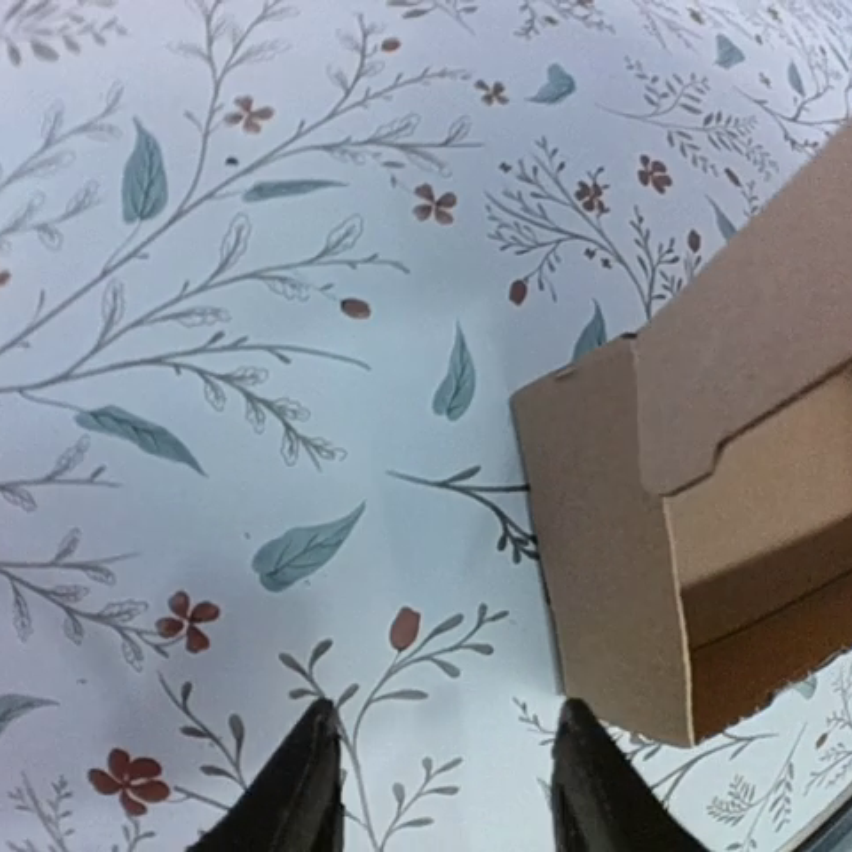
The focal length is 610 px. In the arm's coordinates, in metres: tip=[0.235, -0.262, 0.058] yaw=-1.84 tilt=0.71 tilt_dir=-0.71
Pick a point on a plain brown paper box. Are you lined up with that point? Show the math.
Plain brown paper box: at (755, 487)
Going straight down, the gripper lands at: (372, 666)
Gap right in the image ≈ 0.136 m
Gap up in the image ≈ 0.048 m
Image right, in the arm's axes = (cos(yaw), sin(yaw)) = (cos(-1.84), sin(-1.84)) = (-0.266, -0.964)
Image up, in the arm's axes = (-sin(yaw), cos(yaw)) = (0.964, -0.266)
Move = gap right × image right + gap up × image up = 0.136 × (-0.266, -0.964) + 0.048 × (0.964, -0.266) = (0.010, -0.144) m
Target = tip + move = (0.235, -0.262) + (0.010, -0.144) = (0.245, -0.406) m
Length of the move = √(0.010² + (-0.144)²) = 0.144 m
Lined up (within 0.02 m)? 0.144 ≥ 0.02, so no
